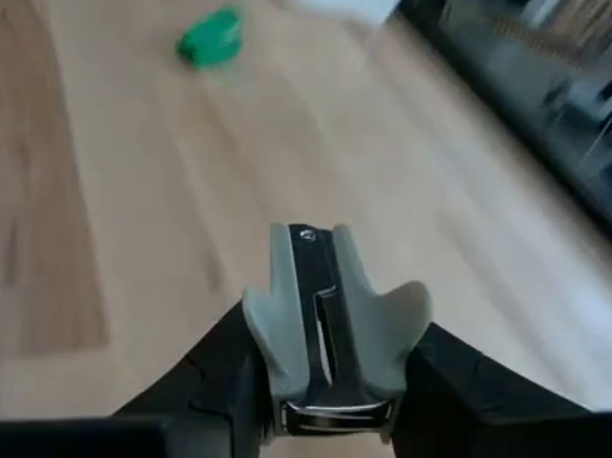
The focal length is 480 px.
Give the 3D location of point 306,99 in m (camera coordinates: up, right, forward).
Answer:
(0.079, 0.000, 0.291)

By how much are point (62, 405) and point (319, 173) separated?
161mm

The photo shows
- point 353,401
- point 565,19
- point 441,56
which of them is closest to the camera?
point 353,401

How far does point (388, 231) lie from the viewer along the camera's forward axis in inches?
9.37

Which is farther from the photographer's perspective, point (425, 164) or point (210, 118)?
point (425, 164)

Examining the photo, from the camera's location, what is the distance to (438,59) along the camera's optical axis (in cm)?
43.8

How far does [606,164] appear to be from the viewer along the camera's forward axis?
296.7 centimetres

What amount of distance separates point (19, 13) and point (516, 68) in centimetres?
378.4

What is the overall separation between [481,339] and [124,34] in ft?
0.775

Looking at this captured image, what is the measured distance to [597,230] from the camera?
13.07 inches

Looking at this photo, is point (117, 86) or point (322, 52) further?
point (322, 52)

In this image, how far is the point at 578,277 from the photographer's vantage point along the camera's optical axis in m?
0.289

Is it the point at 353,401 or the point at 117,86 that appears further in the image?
the point at 117,86

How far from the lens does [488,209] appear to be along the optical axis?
297 millimetres

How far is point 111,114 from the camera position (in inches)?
8.13

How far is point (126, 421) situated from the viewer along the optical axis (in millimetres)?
35

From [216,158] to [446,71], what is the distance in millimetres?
288

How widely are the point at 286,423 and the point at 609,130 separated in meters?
3.677

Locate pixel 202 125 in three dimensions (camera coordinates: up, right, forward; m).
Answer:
(0.050, -0.050, 0.229)

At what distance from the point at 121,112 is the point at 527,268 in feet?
0.741

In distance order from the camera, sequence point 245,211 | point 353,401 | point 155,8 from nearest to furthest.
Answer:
point 353,401
point 245,211
point 155,8

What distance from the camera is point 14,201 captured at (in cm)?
15.7

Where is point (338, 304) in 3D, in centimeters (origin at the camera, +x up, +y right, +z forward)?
(-1.5, 0.6, 9.8)
